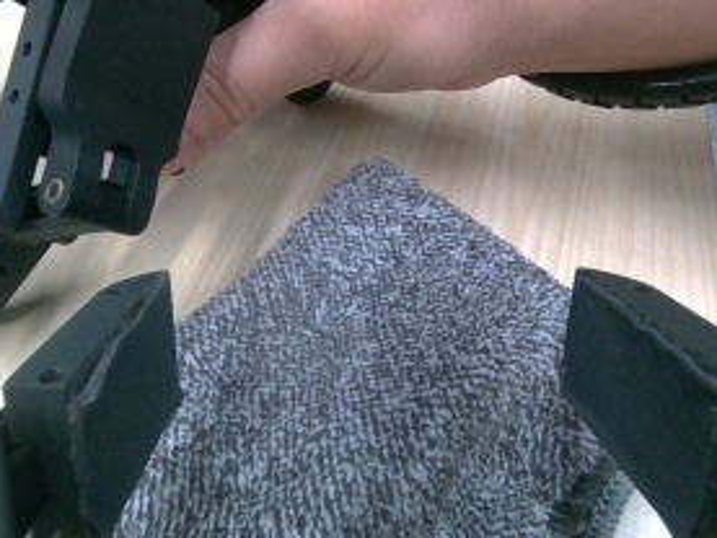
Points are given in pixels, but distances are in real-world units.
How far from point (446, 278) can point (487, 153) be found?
3.19 inches

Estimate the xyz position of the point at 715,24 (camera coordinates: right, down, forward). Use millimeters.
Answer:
(81, -56, 134)

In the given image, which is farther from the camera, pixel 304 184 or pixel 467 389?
pixel 304 184

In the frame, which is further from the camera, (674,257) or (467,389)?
(674,257)

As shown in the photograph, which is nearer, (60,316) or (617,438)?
(617,438)

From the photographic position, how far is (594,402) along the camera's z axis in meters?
0.092

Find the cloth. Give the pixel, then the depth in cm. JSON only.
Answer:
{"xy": [389, 386], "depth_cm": 12.7}

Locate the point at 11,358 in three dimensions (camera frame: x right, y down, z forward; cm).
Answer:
(-9.1, 2.3, 14.0)

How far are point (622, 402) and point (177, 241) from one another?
0.130 metres

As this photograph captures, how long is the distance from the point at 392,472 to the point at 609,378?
4.8cm

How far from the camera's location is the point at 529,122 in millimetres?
224

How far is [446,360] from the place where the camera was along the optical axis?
0.430ft

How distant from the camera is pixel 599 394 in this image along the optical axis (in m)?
0.090

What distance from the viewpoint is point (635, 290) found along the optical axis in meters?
0.091

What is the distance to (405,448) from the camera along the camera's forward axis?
0.117 metres

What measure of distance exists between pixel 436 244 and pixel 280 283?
0.044 metres

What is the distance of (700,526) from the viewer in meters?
0.070

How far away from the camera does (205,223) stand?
0.573 feet
